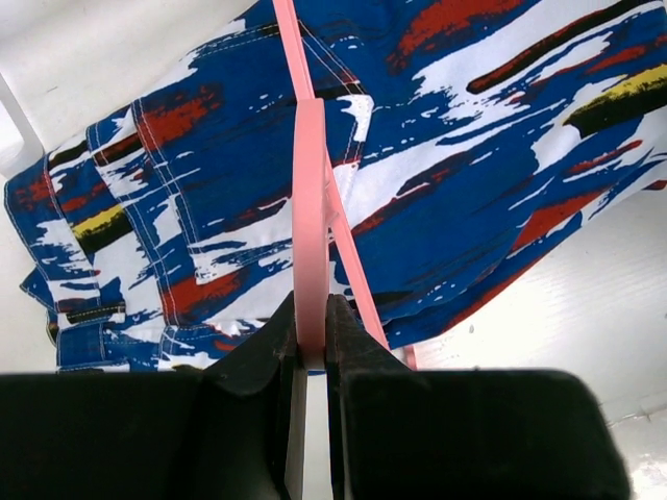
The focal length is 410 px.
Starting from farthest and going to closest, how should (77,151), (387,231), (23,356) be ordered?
(23,356), (77,151), (387,231)

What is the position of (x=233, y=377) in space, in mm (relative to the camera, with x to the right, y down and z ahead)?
(-18, 22, 73)

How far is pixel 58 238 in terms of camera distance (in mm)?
313

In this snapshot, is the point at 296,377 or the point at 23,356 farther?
the point at 23,356

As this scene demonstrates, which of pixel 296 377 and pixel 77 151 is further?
pixel 77 151

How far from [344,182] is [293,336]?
18.6 centimetres

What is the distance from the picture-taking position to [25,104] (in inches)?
13.02

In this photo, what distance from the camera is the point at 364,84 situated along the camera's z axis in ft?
0.900

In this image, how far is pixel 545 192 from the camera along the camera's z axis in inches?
10.46

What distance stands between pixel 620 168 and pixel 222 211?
272mm

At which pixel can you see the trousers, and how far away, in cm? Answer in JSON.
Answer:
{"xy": [469, 156], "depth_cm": 26.3}

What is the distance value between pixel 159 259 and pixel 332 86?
17.7 cm

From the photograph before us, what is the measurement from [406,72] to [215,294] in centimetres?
20.7

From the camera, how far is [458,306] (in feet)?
0.939

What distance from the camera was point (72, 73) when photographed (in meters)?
0.324

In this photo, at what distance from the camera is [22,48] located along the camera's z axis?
32.5cm

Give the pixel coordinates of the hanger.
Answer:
(310, 198)

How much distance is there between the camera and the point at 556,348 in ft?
1.062

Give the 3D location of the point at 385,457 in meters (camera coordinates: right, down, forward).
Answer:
(0.004, 0.015, 0.030)
